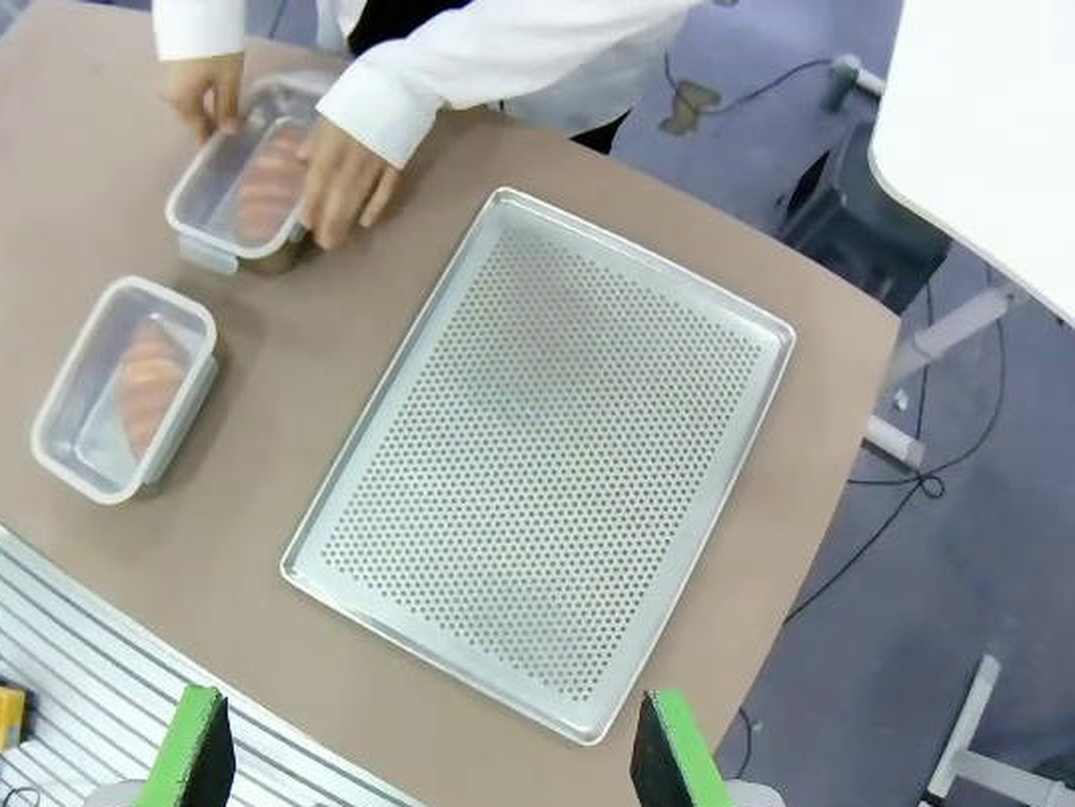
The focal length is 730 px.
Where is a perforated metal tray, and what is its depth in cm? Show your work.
Pixel: (518, 504)
Edge pixels: (386, 372), (702, 544)
Apparent size = sqrt((702 - 386)^2 + (544 - 372)^2) = 360 px
Physical size: about 30.8 cm
Depth = focal length * physical size / apparent size = 730 * 30.8 / 360 = 62.5 cm
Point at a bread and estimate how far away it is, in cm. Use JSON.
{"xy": [152, 364], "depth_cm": 63.6}
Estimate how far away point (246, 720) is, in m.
0.74
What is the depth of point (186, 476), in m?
0.64
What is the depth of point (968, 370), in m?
1.42
